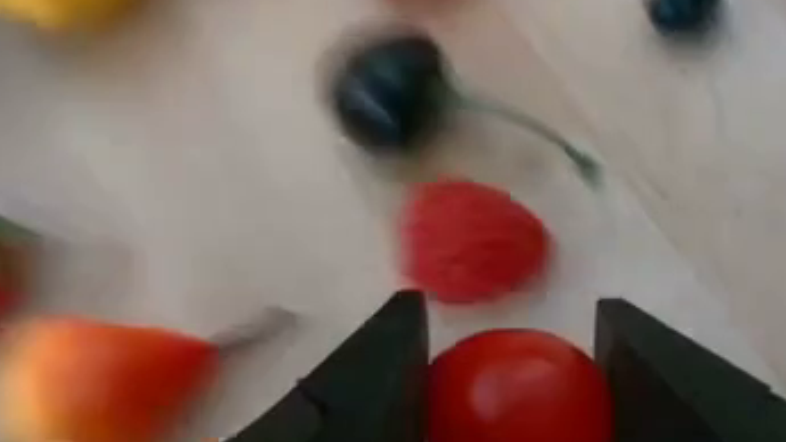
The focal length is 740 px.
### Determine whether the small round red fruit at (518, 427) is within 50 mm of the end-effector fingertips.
Yes

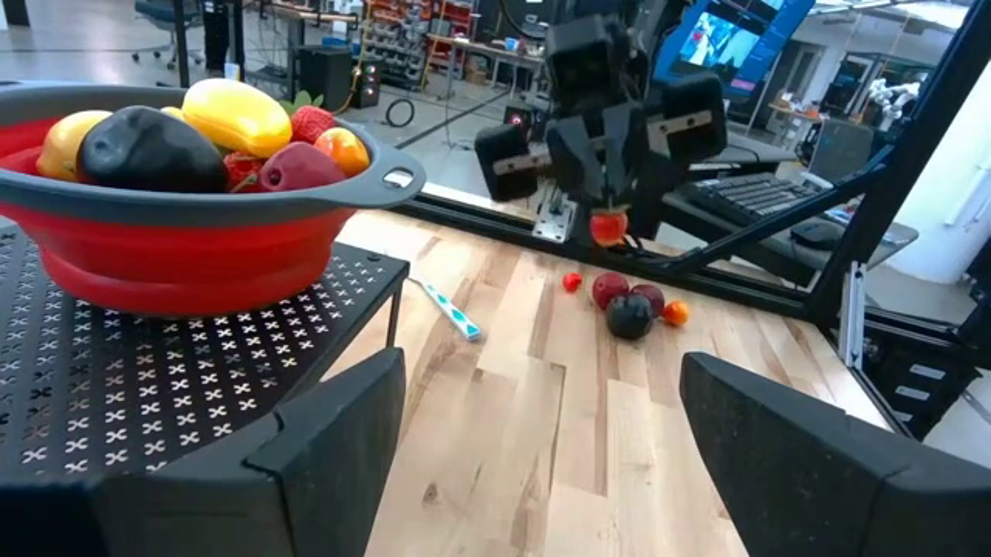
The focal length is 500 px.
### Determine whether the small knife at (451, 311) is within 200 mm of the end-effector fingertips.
No

